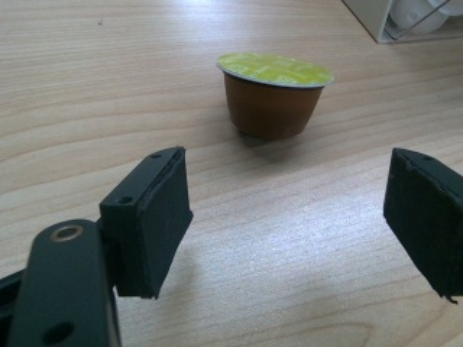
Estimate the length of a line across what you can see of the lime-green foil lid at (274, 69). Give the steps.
Actual size ≈ 5.0 cm
Endpoints: (219, 61), (332, 79)
Size in the image = √((332 − 219)² + (79 − 61)²) = 114 px
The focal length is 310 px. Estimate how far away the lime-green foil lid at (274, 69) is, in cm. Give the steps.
Depth = focal length × actual size / size in the image = 310 × 5.0 / 114 = 13.6 cm
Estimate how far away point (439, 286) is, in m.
0.079
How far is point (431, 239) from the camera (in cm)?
8.1
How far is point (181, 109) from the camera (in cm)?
16.5
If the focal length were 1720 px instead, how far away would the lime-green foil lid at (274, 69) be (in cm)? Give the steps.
Depth = focal length × actual size / size in the image = 1720 × 5.0 / 114 = 75.4 cm
